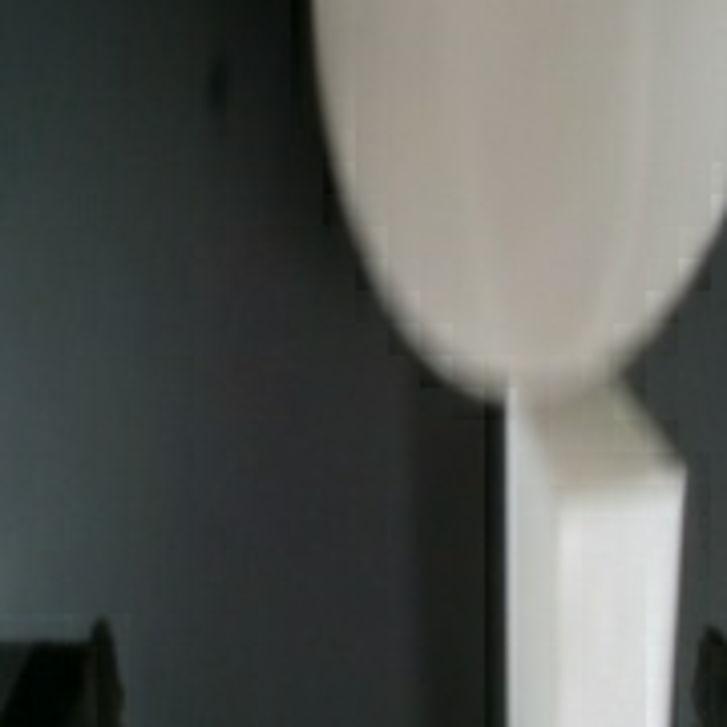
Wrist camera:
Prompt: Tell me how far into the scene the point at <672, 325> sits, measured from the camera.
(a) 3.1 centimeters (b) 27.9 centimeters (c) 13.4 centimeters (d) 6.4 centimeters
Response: c

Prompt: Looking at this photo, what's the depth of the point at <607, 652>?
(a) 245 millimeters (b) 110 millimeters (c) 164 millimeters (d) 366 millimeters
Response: b

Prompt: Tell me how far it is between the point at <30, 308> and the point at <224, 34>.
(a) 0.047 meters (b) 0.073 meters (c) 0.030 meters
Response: a

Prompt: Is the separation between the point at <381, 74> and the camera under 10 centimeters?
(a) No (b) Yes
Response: b

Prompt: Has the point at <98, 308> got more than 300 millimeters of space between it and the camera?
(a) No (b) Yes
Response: a

